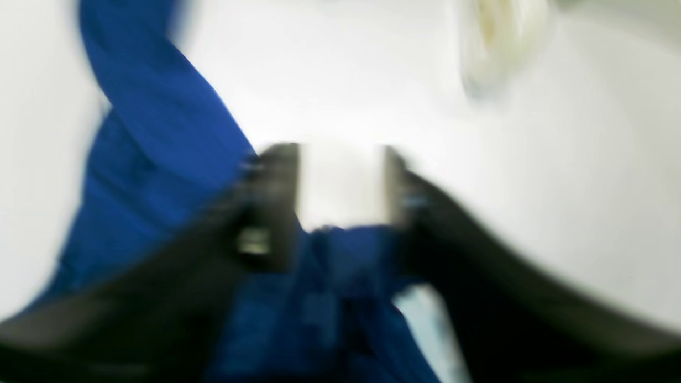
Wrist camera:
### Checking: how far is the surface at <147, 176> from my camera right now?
0.193 metres

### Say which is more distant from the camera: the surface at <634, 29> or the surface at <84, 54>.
the surface at <634, 29>

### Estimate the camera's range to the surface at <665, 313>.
0.222 metres

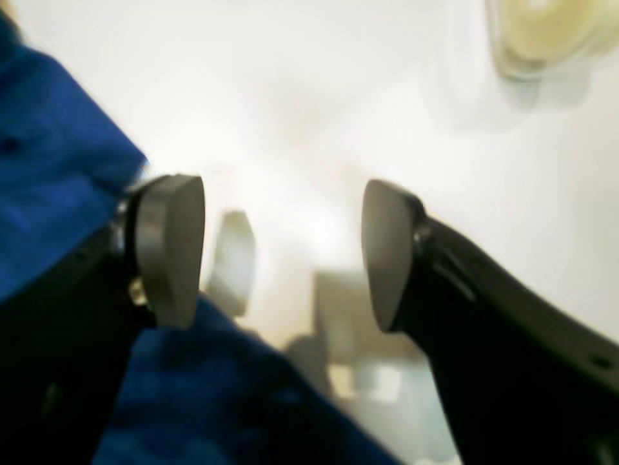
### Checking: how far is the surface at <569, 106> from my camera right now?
0.160 metres

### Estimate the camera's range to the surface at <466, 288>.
0.072 metres

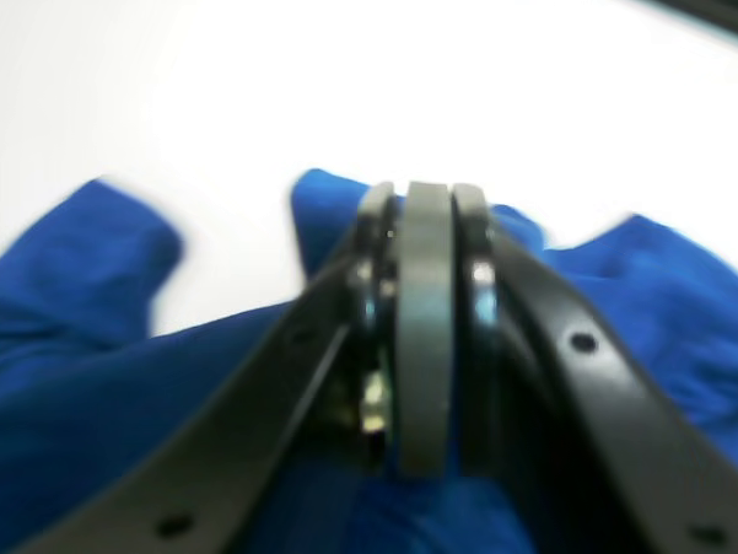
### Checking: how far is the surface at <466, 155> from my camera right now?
0.378 metres

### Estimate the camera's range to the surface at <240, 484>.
0.064 metres

